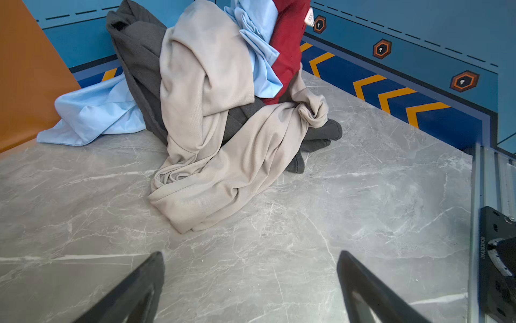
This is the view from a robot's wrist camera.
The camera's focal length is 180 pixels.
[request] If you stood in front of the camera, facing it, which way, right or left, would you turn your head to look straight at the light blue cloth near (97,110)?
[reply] Right
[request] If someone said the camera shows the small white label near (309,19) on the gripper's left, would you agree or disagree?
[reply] Disagree
